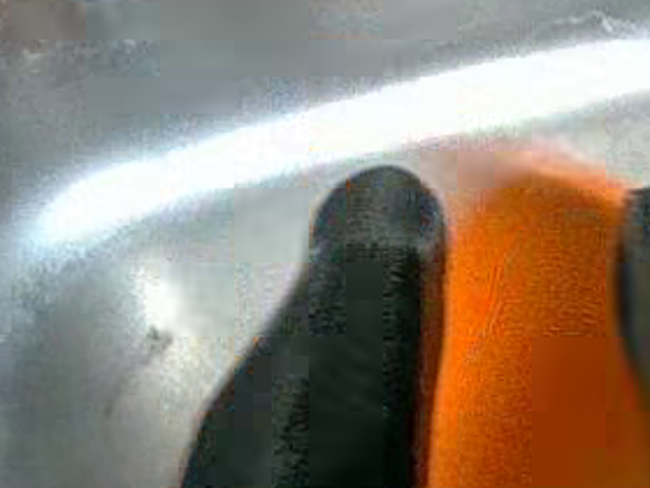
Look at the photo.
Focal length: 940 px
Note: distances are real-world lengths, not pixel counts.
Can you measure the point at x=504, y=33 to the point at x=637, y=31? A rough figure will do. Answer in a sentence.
distance from the point at x=504, y=33 to the point at x=637, y=31 is roughly 2 inches

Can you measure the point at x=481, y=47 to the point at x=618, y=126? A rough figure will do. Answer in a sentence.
distance from the point at x=481, y=47 to the point at x=618, y=126 is roughly 3 inches

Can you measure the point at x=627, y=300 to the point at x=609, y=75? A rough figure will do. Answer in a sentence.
distance from the point at x=627, y=300 to the point at x=609, y=75 is roughly 13 inches

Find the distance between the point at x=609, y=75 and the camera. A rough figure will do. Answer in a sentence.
The picture puts the point at x=609, y=75 at a depth of 15 inches.

